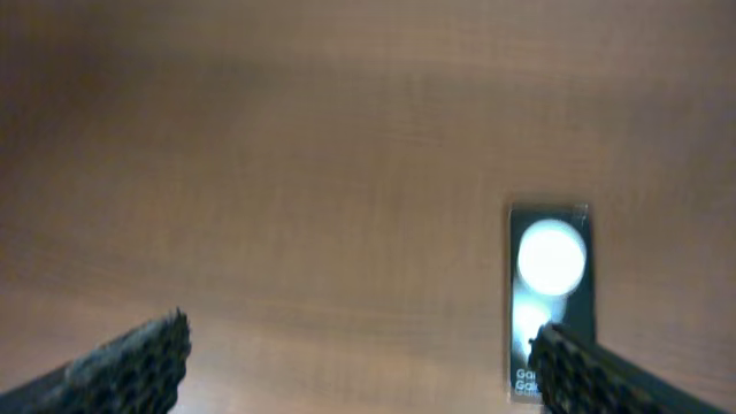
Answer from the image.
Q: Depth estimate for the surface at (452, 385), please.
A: Around 31.7 cm
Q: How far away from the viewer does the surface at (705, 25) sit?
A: Around 37.0 cm
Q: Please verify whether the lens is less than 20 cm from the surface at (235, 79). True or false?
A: False
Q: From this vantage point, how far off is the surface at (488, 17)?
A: Around 39.2 cm
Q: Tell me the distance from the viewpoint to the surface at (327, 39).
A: Around 40.1 cm
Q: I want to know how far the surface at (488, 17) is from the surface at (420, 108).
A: Around 12.7 cm
